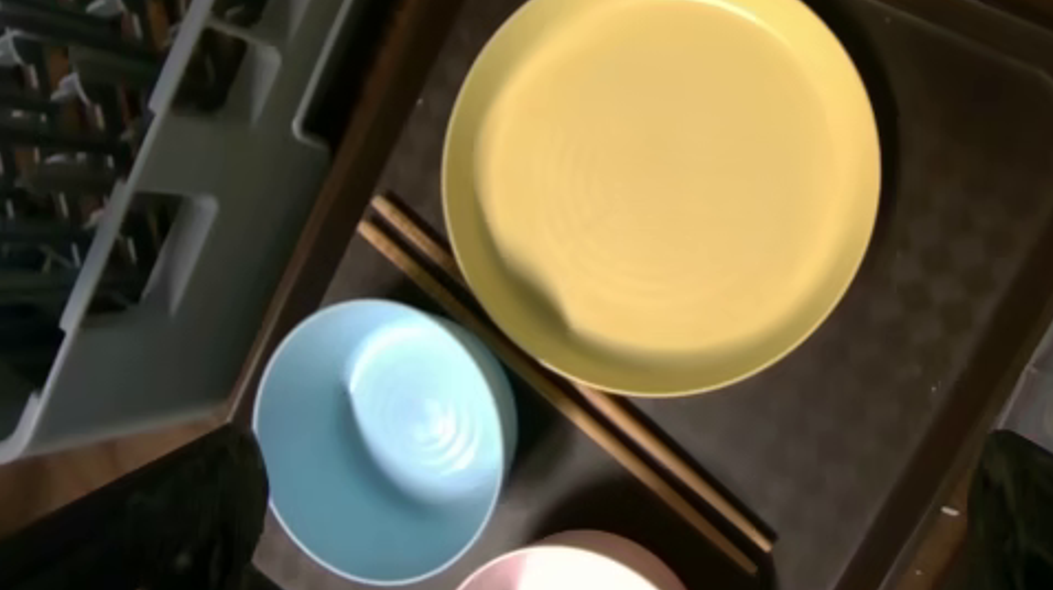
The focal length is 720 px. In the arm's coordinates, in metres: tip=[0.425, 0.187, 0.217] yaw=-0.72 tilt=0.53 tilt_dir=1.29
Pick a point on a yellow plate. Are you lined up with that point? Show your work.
Yellow plate: pixel (661, 150)
Spot straight below the gripper: (732, 334)
Offset right in the image: about -0.030 m
Offset up in the image: about 0.080 m
Image right, in the arm's axes = (cos(yaw), sin(yaw)) = (cos(-0.72), sin(-0.72)) = (0.752, -0.659)
Image up, in the arm's axes = (-sin(yaw), cos(yaw)) = (0.659, 0.752)
Move = offset right * image right + offset up * image up = -0.030 * (0.752, -0.659) + 0.080 * (0.659, 0.752) = (0.030, 0.080) m
Target = tip + move = (0.425, 0.187) + (0.030, 0.080) = (0.455, 0.267) m
Distance to move = sqrt(0.030^2 + 0.080^2) = 0.085 m
Lined up (within 0.02 m)? 0.085 >= 0.02, so no
